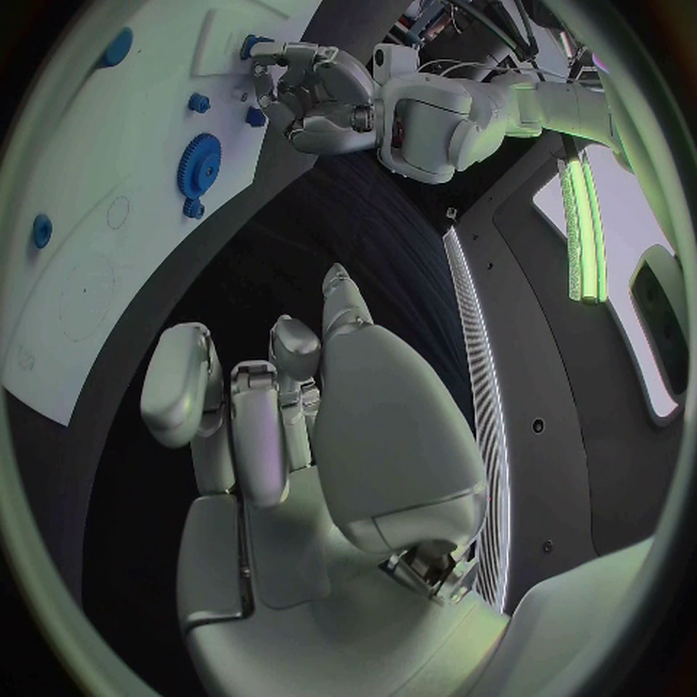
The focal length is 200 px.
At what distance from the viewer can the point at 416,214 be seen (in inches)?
85.31

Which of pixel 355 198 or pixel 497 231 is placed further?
pixel 497 231

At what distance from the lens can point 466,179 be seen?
6.687 feet

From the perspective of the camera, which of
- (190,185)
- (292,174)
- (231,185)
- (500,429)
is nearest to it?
(190,185)

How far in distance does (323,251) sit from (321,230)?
13.4 centimetres

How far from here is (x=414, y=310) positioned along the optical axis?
1.274 m

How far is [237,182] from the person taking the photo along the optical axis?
25.2 centimetres

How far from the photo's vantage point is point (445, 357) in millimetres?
1342

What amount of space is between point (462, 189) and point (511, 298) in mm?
1646

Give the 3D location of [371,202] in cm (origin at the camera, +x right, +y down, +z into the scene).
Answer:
(23.9, -97.5, 146.8)

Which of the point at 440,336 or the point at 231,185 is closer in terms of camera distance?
the point at 231,185

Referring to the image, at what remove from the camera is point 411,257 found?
1548 mm

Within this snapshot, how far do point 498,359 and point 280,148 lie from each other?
1.822 m

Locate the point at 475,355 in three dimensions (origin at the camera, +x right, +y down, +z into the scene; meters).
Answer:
(1.209, 0.053, 1.547)

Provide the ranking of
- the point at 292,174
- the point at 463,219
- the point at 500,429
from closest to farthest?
the point at 292,174
the point at 500,429
the point at 463,219

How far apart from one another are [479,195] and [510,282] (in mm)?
1484

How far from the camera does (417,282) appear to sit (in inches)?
56.87

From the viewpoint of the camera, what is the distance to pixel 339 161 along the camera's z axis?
144.1 cm

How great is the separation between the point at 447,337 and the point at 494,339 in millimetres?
489

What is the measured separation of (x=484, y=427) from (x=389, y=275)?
1170 millimetres

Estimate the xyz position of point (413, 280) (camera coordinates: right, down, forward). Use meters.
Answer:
(0.536, -0.406, 1.403)

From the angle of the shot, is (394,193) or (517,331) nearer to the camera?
(517,331)

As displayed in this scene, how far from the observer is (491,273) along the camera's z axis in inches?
65.67
